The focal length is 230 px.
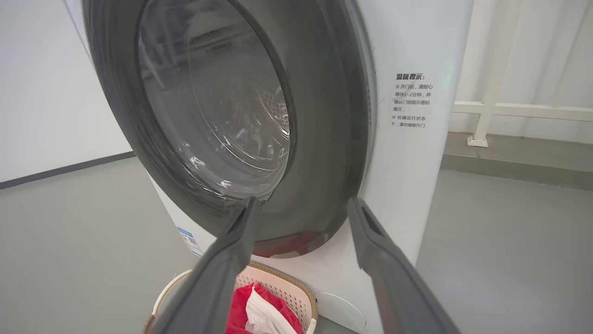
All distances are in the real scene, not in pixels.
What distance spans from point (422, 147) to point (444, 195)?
0.777 meters

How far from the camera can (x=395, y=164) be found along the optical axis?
23.9 centimetres

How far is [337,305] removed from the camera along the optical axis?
444mm

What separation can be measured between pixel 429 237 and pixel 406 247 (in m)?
0.488

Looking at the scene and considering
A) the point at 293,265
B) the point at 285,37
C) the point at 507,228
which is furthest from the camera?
the point at 507,228

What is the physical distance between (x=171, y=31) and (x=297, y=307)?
534mm

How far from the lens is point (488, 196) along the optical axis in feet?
2.669

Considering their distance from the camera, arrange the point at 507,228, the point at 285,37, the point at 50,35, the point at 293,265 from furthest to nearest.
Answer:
the point at 50,35
the point at 507,228
the point at 293,265
the point at 285,37

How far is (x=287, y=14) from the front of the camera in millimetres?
172

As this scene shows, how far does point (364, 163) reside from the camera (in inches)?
8.62

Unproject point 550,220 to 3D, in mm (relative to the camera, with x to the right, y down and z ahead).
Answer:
(813, 112, 685)

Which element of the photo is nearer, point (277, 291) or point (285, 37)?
point (285, 37)

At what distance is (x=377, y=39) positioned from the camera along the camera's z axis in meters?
0.191

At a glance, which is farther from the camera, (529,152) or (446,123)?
(529,152)

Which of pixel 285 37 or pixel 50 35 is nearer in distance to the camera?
pixel 285 37

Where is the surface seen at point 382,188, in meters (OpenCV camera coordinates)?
(0.100, 0.004, 0.262)

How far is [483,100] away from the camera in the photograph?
915 millimetres

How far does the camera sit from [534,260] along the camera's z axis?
58.3 centimetres

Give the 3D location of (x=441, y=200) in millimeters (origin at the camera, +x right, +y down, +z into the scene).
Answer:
(538, 56, 831)

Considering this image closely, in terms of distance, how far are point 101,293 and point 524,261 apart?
1.204 meters

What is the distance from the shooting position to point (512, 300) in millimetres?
506

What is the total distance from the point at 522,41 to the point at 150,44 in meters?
1.226

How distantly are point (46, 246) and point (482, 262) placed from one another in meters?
1.548
